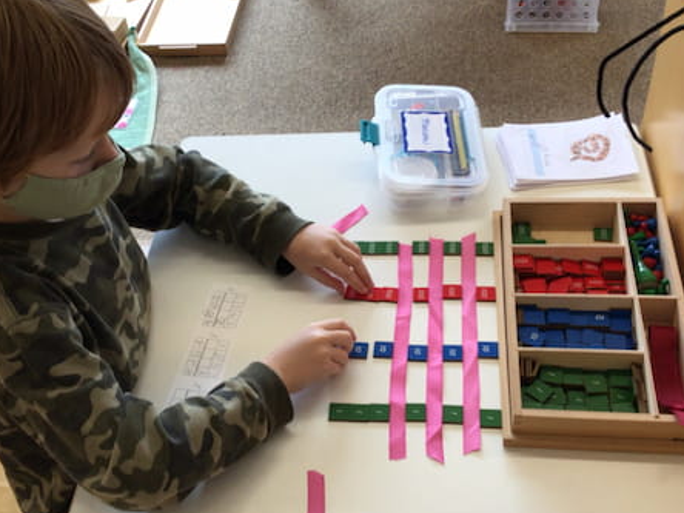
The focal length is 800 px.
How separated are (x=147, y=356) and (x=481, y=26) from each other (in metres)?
1.81

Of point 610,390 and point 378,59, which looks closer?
point 610,390

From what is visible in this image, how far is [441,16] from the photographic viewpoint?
2436 millimetres

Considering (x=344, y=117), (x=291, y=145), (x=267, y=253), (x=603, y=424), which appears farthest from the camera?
(x=344, y=117)

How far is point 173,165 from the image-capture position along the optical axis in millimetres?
1007

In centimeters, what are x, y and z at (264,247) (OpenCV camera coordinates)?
(-9, -1, 94)

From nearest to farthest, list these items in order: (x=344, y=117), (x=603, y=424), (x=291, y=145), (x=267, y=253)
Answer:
(x=603, y=424), (x=267, y=253), (x=291, y=145), (x=344, y=117)

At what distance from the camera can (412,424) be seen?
0.79 metres

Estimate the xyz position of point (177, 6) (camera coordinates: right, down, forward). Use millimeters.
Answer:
(-528, -801, 2575)

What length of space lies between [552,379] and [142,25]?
2.03 metres

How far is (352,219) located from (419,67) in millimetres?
1367

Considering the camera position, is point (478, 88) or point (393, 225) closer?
point (393, 225)

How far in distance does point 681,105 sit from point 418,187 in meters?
0.30

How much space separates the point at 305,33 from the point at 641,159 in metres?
1.58

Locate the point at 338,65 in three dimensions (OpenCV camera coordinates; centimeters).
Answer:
(-1, -54, 231)

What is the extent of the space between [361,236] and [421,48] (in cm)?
147

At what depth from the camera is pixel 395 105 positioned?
3.80 ft

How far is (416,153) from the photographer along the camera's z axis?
3.46ft

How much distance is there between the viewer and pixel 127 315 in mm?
830

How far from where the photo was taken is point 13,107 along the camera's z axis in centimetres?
64

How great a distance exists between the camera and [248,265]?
97cm

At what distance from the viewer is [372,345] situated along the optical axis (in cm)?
86

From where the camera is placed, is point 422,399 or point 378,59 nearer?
point 422,399
